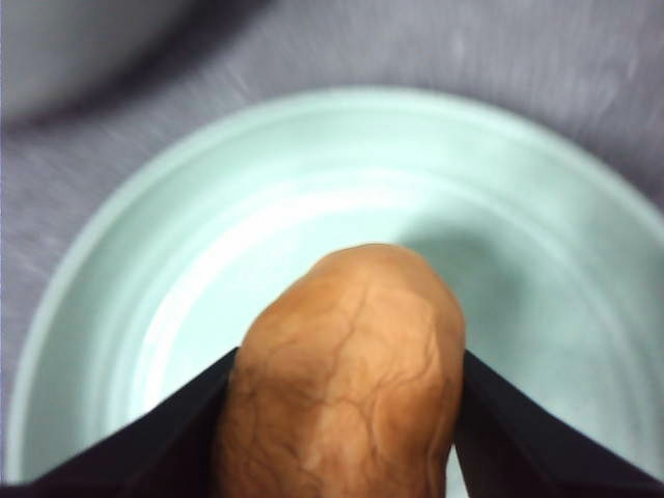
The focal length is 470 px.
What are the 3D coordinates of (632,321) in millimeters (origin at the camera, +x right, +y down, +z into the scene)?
(77, 20, 125)

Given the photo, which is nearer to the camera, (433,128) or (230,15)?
(433,128)

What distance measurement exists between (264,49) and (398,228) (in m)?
0.085

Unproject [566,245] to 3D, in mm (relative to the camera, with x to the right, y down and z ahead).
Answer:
(63, -1, 132)

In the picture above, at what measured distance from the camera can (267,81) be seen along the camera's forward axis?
170mm

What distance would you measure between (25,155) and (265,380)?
0.527 ft

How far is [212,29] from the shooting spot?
0.178 m

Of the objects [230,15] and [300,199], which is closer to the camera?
[300,199]

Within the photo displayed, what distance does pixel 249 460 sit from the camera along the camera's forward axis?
0.082m

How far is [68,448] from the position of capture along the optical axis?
5.86 inches

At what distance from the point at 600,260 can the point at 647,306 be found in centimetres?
1.6

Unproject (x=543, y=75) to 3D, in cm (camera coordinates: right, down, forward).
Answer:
(6.4, -5.5, 15.0)

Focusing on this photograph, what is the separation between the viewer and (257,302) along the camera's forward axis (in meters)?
0.154

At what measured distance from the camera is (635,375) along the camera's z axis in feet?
0.412

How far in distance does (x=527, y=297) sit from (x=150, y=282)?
118 millimetres

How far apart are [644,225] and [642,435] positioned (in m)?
0.056

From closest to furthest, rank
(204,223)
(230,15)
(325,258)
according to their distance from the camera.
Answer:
(325,258), (204,223), (230,15)

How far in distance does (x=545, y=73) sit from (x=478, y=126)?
42 millimetres

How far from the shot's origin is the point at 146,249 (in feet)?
0.500

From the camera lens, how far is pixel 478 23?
15.7 centimetres

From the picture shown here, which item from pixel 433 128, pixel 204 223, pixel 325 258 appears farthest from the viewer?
pixel 204 223

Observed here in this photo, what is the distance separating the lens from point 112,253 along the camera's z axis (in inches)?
5.86

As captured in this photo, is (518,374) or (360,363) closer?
(360,363)
